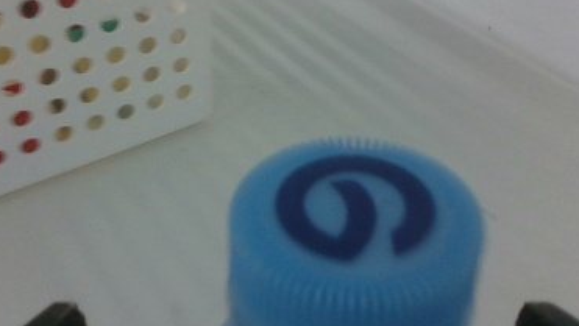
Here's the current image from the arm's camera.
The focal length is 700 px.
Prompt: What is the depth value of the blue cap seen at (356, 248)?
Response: about 0.306 m

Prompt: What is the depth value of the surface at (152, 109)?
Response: about 0.355 m

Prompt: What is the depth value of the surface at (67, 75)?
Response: about 0.311 m

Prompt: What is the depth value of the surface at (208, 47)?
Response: about 0.354 m

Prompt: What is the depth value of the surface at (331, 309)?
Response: about 0.281 m

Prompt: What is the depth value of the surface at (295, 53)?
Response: about 0.438 m

